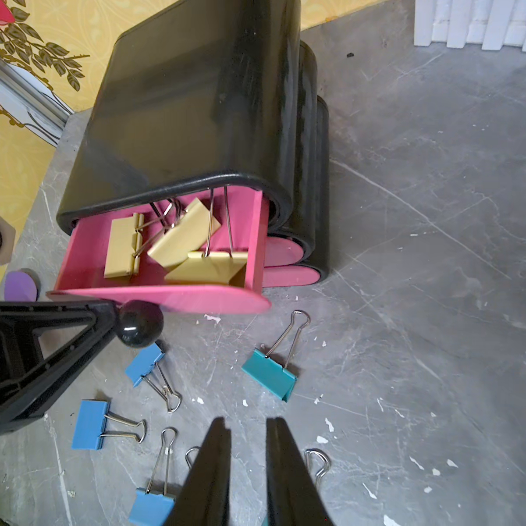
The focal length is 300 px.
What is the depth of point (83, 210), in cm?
21.8
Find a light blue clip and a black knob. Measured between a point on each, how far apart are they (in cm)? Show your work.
Light blue clip: pixel (278, 380), depth: about 28.6 cm
Black knob: pixel (141, 314), depth: about 20.3 cm
Difference in the image plane: about 12.7 cm
Depth difference = 28.6 - 20.3 = 8.3 cm
Straight-line distance = sqrt(difference in the image plane^2 + depth difference^2) = sqrt(12.7^2 + 8.3^2) = 15.2 cm
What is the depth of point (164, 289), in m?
0.182
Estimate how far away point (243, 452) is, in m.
0.289
